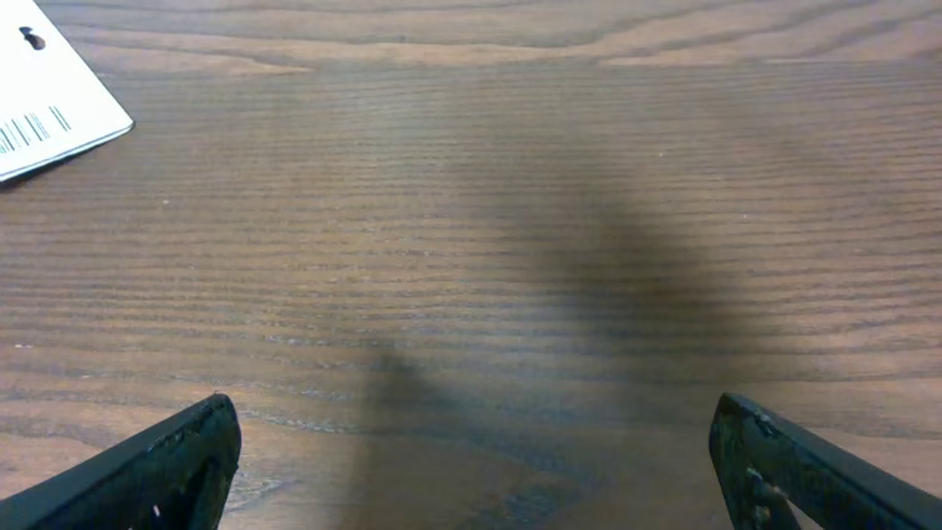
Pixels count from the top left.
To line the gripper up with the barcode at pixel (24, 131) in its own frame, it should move 19.7 cm left and 3.7 cm up.
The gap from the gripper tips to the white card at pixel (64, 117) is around 24.3 cm.
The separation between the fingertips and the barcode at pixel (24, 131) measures 24.5 cm.
